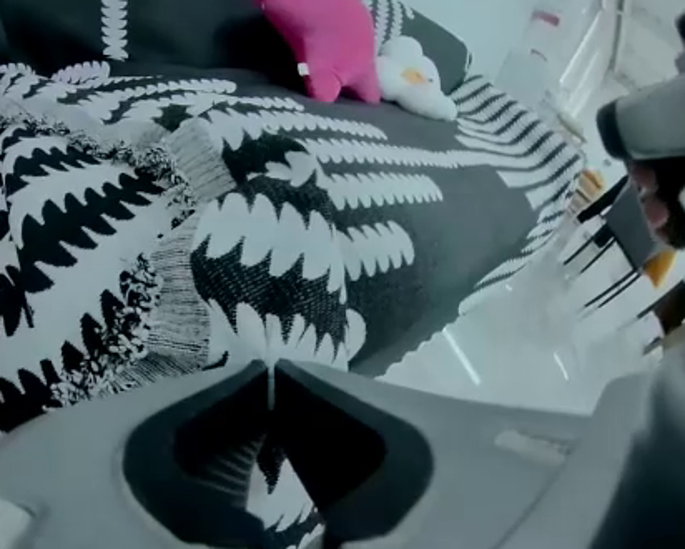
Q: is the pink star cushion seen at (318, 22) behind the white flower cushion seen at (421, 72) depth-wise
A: No.
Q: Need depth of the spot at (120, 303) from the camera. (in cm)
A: 9.7 centimetres.
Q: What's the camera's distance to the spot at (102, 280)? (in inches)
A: 3.6 inches.
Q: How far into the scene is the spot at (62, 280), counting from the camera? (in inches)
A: 3.0 inches.
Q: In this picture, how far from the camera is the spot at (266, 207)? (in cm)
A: 13.2 centimetres.
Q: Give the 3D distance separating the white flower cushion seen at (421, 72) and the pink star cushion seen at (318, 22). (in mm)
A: 453 millimetres.
